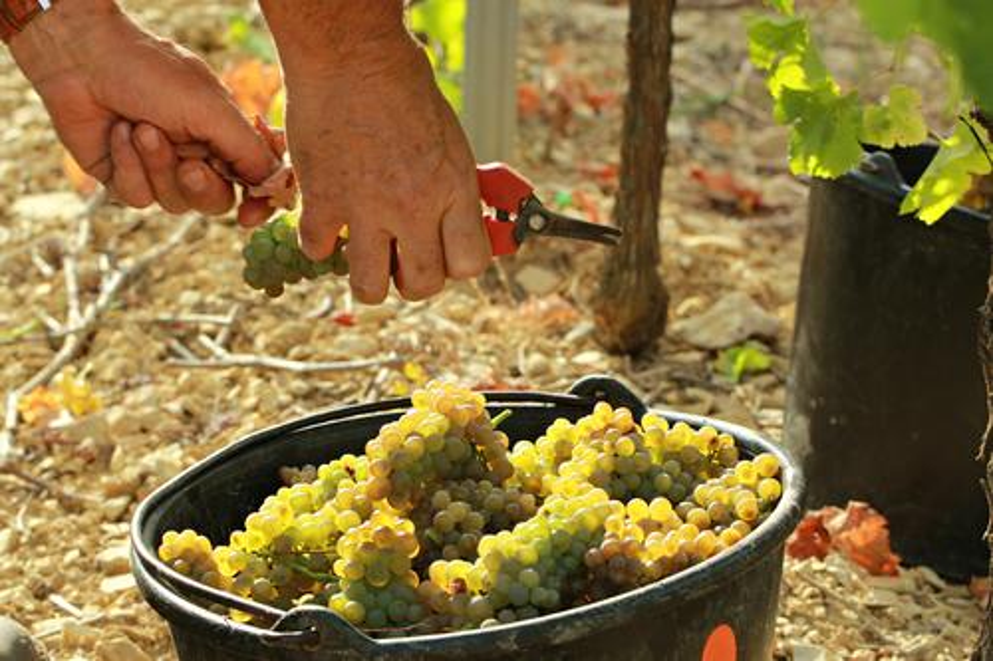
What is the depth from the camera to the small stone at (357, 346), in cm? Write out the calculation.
Opposite edges: (334, 345), (379, 345)
Real span parallel to the image plane ≈ 9.3 cm
Span in pixels = 379 - 334 = 45 px
Focal length ≈ 1720 px
Depth = focal length × real span / span in pixels = 1720 × 9.3 / 45 = 355.5 cm
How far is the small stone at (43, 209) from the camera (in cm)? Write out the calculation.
Opposite edges: (10, 210), (85, 204)
Real span parallel to the image plane ≈ 18.4 cm
Span in pixels = √((85 - 10)² + (210 - 204)²) = 75 px
Depth = focal length × real span / span in pixels = 1720 × 18.4 / 75 = 422.0 cm
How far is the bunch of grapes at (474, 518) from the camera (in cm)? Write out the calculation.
Opposite edges: (416, 529), (538, 506)
Real span parallel to the image plane ≈ 13.6 cm
Span in pixels = √((538 - 416)² + (529 - 506)²) = 124 px
Depth = focal length × real span / span in pixels = 1720 × 13.6 / 124 = 188.6 cm
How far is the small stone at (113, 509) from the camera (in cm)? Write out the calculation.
Opposite edges: (99, 507), (130, 507)
Real span parallel to the image plane ≈ 5.2 cm
Span in pixels = 130 - 99 = 31 px
Depth = focal length × real span / span in pixels = 1720 × 5.2 / 31 = 288.5 cm
